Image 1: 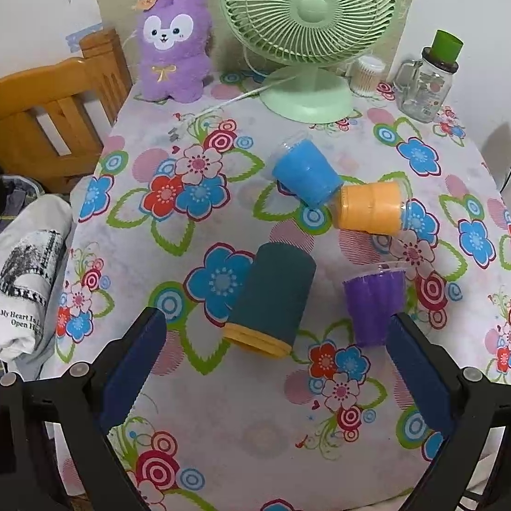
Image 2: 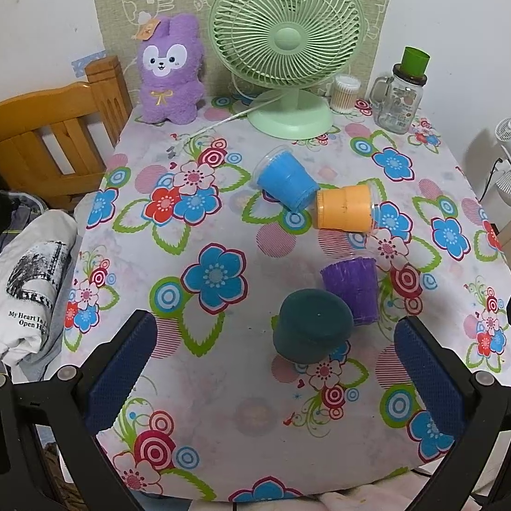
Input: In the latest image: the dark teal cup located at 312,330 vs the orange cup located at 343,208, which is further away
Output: the orange cup
